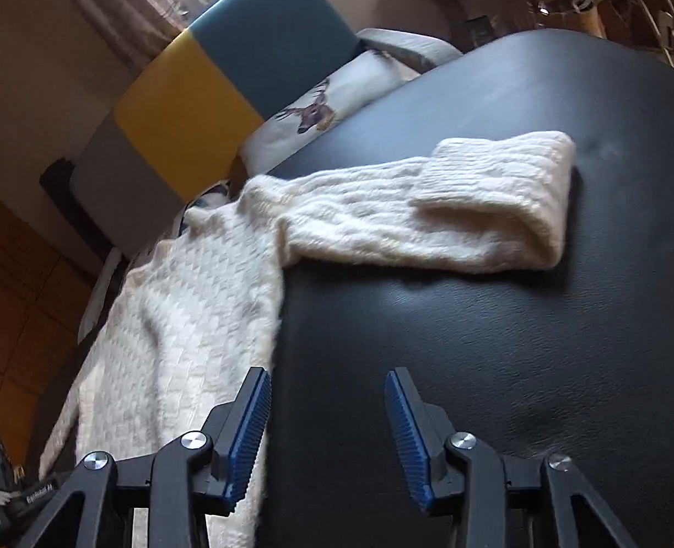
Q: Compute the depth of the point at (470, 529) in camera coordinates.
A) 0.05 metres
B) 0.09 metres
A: A) 0.05 metres
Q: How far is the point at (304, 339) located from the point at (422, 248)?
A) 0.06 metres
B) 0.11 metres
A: B) 0.11 metres
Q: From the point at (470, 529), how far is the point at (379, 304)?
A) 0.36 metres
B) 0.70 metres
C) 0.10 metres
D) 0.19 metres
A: D) 0.19 metres
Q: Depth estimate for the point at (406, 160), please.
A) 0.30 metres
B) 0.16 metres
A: A) 0.30 metres
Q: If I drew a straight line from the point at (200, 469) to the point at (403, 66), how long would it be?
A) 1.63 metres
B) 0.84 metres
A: B) 0.84 metres
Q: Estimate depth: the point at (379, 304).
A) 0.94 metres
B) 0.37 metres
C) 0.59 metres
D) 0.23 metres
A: D) 0.23 metres
